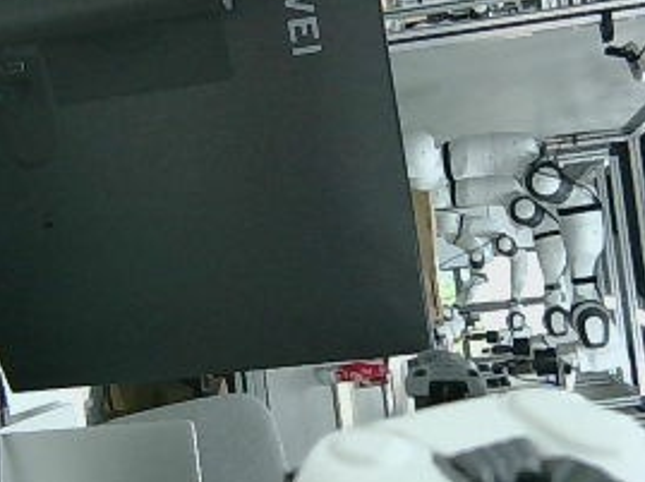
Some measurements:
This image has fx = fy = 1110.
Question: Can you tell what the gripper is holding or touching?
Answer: No, the gripper's grip isn't clearly visible here, so I can't tell whether it is holding anything.

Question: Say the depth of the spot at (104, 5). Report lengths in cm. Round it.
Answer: 66 cm.

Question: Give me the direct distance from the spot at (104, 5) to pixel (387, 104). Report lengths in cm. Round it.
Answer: 18 cm.

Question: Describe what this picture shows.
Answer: A large dark flat object with light lettering fills much of the view, with several white robot arms with black bands in a workspace to the right and white and grey surfaces along the bottom.

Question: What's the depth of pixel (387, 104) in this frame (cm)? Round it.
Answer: 70 cm.

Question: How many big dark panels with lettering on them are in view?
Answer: Just one.

